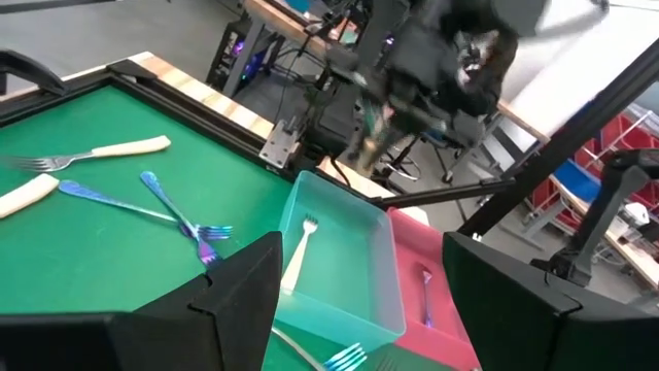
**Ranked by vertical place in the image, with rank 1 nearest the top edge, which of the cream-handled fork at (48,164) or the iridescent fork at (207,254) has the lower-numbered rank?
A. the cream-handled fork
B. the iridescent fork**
A

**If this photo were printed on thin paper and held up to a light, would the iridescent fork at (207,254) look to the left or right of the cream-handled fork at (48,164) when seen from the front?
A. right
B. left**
A

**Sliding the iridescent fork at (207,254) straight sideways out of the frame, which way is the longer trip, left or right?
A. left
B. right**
B

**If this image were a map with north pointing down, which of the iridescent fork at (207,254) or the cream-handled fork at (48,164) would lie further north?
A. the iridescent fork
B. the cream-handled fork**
A

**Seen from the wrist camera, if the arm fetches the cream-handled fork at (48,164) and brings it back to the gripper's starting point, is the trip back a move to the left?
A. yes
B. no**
B

